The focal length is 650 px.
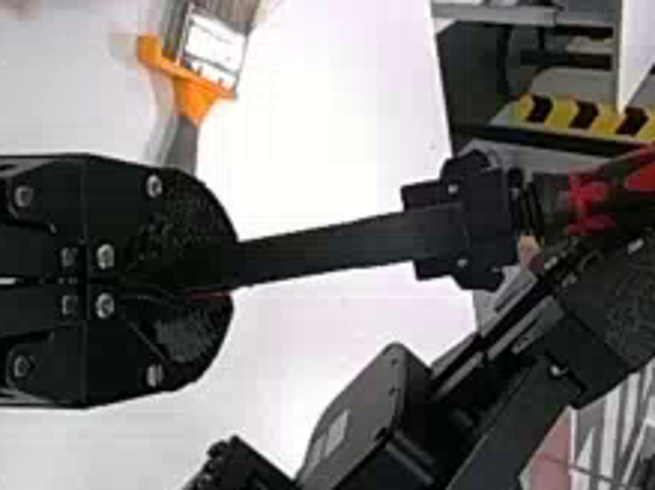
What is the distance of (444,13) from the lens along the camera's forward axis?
1.53 m

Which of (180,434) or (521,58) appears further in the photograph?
(521,58)

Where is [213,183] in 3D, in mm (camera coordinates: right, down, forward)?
(-71, -39, 440)

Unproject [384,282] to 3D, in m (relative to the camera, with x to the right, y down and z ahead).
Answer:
(0.057, 0.037, 0.631)

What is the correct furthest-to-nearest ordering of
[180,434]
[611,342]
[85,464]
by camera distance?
[180,434]
[85,464]
[611,342]

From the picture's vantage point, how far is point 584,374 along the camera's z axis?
17.5cm

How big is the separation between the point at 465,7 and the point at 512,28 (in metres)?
1.03

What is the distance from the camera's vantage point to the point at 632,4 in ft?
3.73

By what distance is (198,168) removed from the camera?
0.43 meters

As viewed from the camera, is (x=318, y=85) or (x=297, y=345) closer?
(x=318, y=85)

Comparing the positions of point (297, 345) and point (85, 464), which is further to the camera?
point (297, 345)

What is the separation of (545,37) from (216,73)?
2582mm

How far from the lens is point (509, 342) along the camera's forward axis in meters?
0.19

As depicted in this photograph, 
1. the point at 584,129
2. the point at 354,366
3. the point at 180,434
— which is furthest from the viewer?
the point at 584,129

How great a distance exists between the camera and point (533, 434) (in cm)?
17.7

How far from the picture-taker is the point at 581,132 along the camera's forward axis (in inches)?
97.81

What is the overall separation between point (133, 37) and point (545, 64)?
2.37 m

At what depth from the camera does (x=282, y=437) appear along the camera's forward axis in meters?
0.55

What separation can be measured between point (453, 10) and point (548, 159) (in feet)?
4.13

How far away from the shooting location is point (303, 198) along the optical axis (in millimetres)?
515

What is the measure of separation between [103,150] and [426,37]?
337mm

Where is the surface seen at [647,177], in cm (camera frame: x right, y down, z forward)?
(9.0, -1.9, 17.2)

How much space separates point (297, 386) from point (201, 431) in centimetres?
10.3
